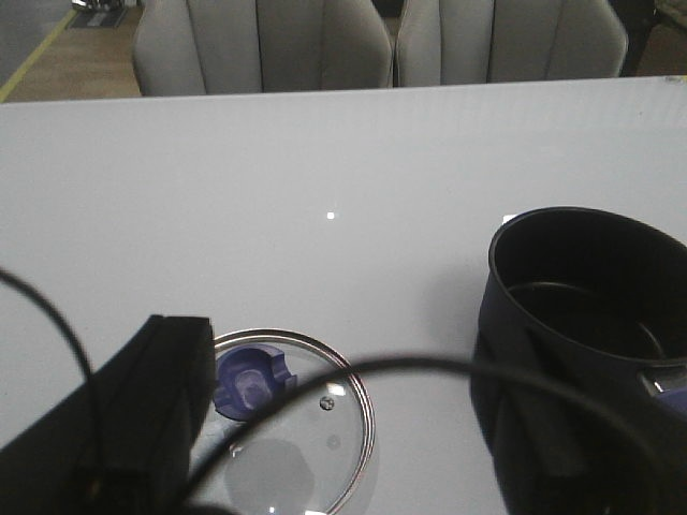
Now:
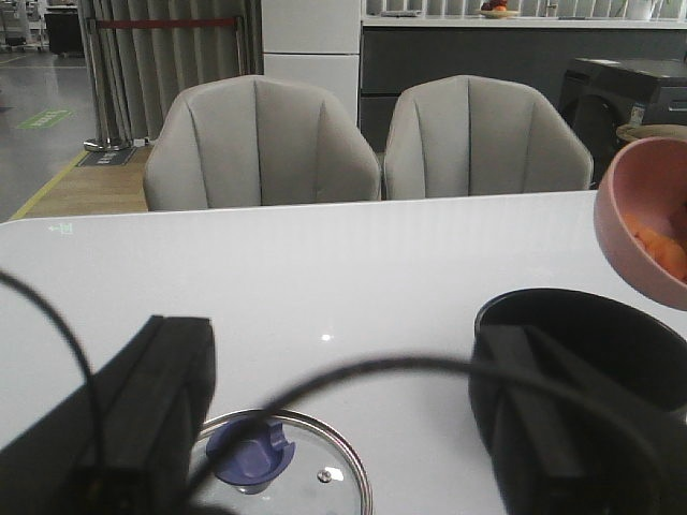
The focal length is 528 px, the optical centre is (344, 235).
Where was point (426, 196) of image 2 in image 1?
[442, 78]
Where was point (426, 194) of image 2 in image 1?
[442, 74]
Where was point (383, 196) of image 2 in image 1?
[395, 75]
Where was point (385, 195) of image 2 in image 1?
[397, 78]
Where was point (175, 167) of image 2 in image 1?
[166, 43]
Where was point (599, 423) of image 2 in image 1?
on the gripper
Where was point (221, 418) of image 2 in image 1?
[223, 338]
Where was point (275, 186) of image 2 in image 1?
[277, 62]
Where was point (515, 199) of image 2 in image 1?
[540, 86]
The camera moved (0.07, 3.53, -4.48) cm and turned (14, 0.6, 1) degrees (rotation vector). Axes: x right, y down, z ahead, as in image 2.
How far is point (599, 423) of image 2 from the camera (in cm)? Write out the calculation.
Match in image 1: it moves with the camera, so can't triangulate
Depth by eye ≈ 10.2 cm
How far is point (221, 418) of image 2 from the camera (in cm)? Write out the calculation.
Match in image 1: (223, 338)
Lens distortion: small
Without the rotation = (223, 338) rotated by (-14, -0.6, -1) degrees = (210, 485)
Shift in y = 485 − 418 = 67 px
Pixels from centre = 485 − 235 = 250 px
Depth = (focal length × move down − pixels from centre × move ahead) ÷ shift = (528 × 3.53 − 250 × (-4.48)) ÷ 67 = (1863.84 − (-1120)) ÷ 67 = 2983.84 ÷ 67 = 44.5 cm
